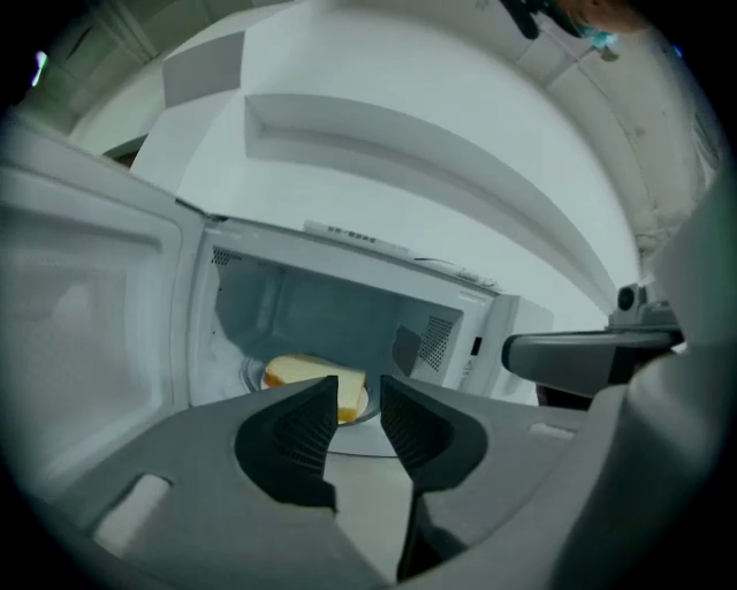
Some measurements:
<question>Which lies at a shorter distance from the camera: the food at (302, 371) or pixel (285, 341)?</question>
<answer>Going with the food at (302, 371).</answer>
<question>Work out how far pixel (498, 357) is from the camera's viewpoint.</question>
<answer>Approximately 16.3 cm.</answer>
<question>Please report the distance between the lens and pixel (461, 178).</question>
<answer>53.8 cm, roughly.</answer>
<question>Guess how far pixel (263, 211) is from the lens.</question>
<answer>About 46.5 cm.</answer>
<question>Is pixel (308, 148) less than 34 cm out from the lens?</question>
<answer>No</answer>
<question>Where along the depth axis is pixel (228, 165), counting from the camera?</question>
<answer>It's 38.2 cm away.</answer>
